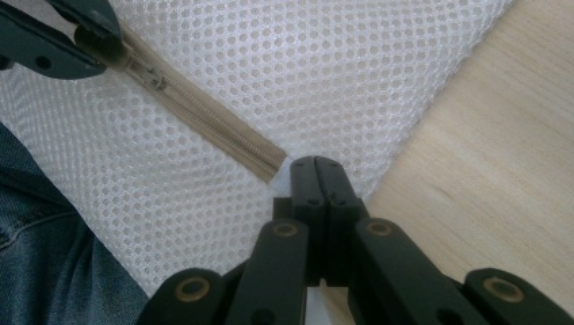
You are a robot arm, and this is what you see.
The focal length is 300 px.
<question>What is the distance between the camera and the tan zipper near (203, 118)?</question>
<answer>11.2 cm</answer>
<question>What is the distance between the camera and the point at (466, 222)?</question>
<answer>10.5 cm</answer>
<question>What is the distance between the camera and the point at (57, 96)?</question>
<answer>11.8 cm</answer>
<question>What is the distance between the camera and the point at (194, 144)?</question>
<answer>11.0 cm</answer>
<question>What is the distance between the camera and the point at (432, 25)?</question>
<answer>10.5 cm</answer>
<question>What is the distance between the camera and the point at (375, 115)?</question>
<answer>10.4 cm</answer>
